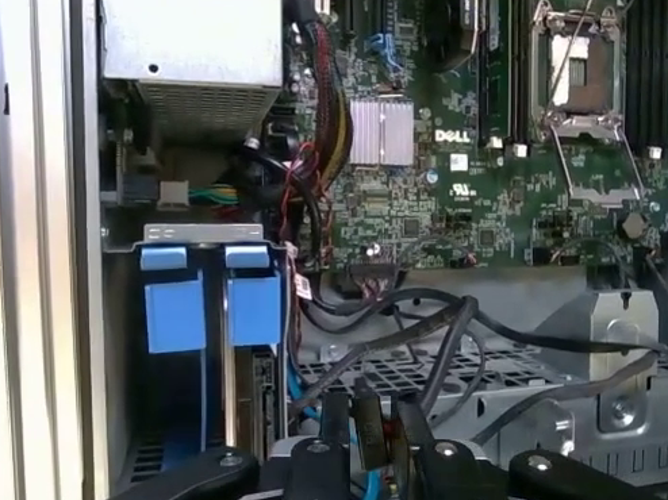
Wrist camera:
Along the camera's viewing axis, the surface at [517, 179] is 0.388 metres out.
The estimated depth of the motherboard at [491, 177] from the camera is 0.383 metres.
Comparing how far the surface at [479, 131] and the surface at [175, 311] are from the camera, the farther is the surface at [479, 131].
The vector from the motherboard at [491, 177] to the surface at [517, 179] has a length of 0.021 metres.
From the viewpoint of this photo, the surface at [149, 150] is 0.233 metres away.
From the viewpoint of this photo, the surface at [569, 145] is 0.400 metres away.
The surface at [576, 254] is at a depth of 0.404 metres.
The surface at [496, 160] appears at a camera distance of 0.377 metres.
